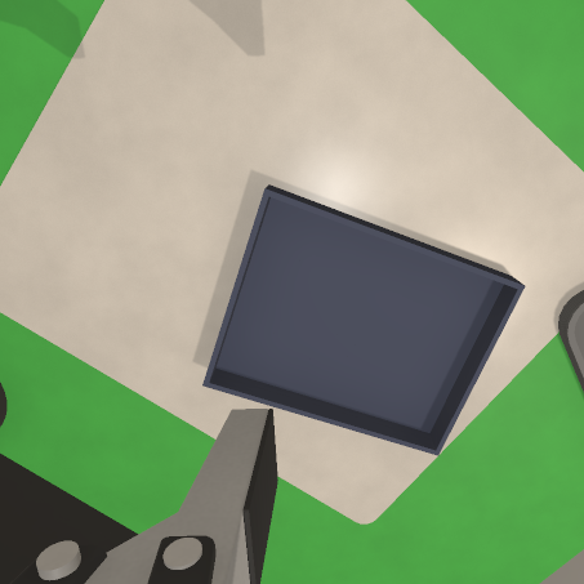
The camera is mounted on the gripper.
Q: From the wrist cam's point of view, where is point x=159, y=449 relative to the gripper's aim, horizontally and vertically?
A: 18.0 centimetres left and 18.7 centimetres down
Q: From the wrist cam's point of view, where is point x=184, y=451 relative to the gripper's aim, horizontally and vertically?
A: 15.9 centimetres left and 19.0 centimetres down
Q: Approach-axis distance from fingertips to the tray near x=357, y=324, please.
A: 26.6 centimetres
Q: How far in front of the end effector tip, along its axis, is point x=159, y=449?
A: 26.7 centimetres
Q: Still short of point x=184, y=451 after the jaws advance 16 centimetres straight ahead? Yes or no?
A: Yes
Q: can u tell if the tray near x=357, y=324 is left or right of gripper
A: Left
